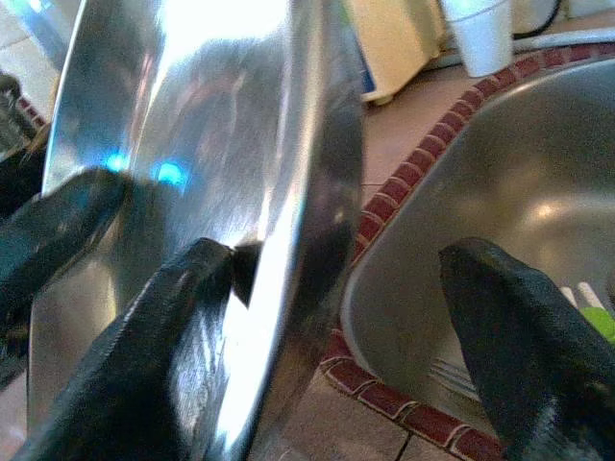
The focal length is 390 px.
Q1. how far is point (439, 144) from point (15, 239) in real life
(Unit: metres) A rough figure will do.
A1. Close to 0.27 metres.

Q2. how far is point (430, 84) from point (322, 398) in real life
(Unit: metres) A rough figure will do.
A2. Close to 0.33 metres.

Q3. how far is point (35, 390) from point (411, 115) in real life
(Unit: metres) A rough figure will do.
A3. Close to 0.33 metres.

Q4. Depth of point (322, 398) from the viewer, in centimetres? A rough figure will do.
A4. The camera is 16 centimetres from point (322, 398).

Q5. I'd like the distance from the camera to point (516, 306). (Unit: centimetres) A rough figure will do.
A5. Roughly 7 centimetres from the viewpoint.

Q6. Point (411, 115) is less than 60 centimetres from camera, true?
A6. yep

